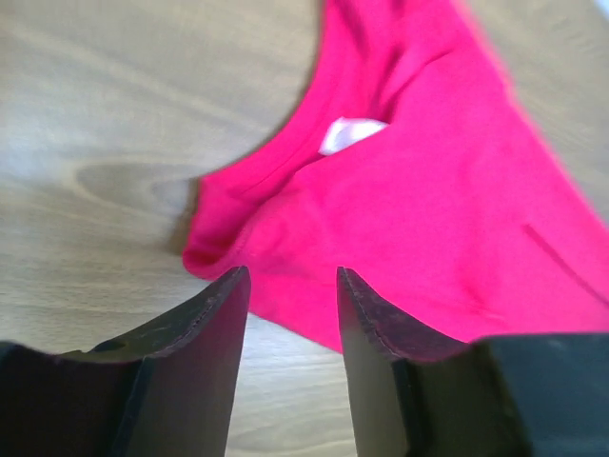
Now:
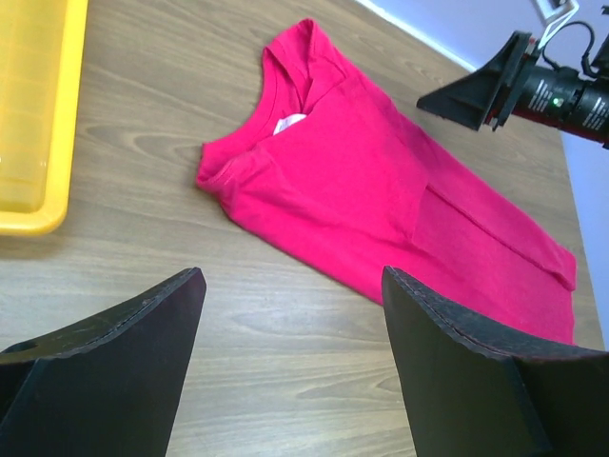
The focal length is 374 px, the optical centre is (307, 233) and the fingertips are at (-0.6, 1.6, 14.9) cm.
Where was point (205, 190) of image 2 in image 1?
[197, 262]
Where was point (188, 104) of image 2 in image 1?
[182, 95]
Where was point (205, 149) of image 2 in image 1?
[203, 192]
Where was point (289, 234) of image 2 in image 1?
[322, 319]
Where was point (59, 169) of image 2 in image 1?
out of view
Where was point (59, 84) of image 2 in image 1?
out of view
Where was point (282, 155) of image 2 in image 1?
[332, 192]
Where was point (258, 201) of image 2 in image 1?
[283, 278]
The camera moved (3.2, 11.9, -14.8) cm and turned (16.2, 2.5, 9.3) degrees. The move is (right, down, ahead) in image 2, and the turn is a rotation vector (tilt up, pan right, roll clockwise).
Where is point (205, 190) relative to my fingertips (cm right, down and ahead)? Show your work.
Match in image 1: (197, 262)
Lens distortion: small
Corrected for the turn = (197, 262) rotated by (-16.2, -2.5, -9.3) degrees = (186, 396)
Parallax in y = 396 − 190 = 206 px
Pixels from centre = 396 − 233 = 163 px
Depth = (focal length × move down − pixels from centre × move ahead) / parallax = (374 × 11.9 − 163 × (-14.8)) / 206 = (4450.6 − (-2412.4)) / 206 = 6863 / 206 = 33.3 cm
Right of the camera = (x − centre x) × depth / focal length = (205 − 307) × 33.3 / 374 = -9.1 cm
Down from the camera = (y − centre y) × depth / focal length = (190 − 233) × 33.3 / 374 = -3.8 cm
Offset = (right, down, depth) − fingertips = (-9.1, -3.8, 33.3) − (-0.6, 1.6, 14.9) = (-8.5, -5.4, 18.4) cm
If I closed now, would that point be between the fingertips? no
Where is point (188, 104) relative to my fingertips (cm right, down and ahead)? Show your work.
Match in image 1: (182, 95)
Lens distortion: small
Corrected for the turn = (182, 95) rotated by (-16.2, -2.5, -9.3) degrees = (159, 227)
Parallax in y = 227 − 104 = 123 px
Pixels from centre = 227 − 233 = -6 px
Depth = (focal length × move down − pixels from centre × move ahead) / parallax = (374 × 11.9 − (-6) × (-14.8)) / 123 = (4450.6 − 88.8) / 123 = 4361.8 / 123 = 35.5 cm
Right of the camera ≈ -11.3 cm
Down from the camera ≈ -12.4 cm
Offset = (right, down, depth) − fingertips = (-11.3, -12.4, 35.5) − (-0.6, 1.6, 14.9) = (-10.7, -14.0, 20.6) cm
If I closed now, would that point be between the fingertips? no
